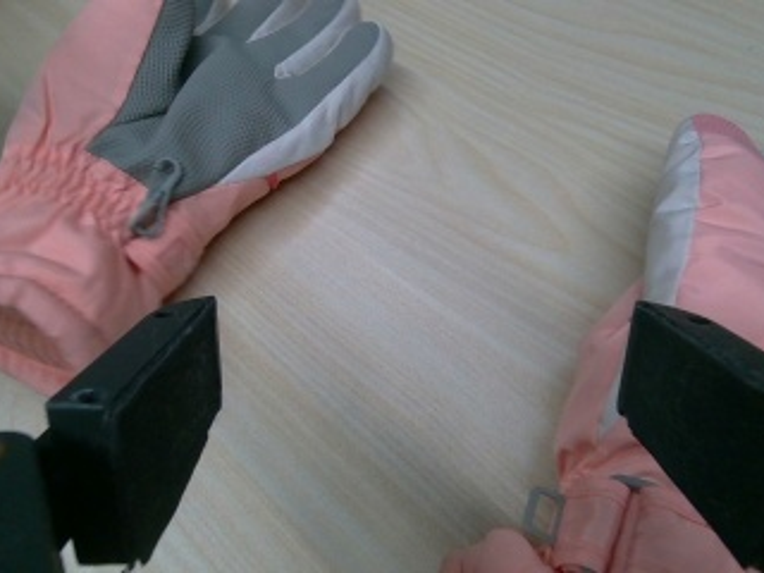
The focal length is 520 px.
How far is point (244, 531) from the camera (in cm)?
14.9
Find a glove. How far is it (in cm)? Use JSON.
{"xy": [170, 118], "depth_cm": 18.3}
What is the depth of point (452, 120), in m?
0.23
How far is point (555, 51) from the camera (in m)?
0.24
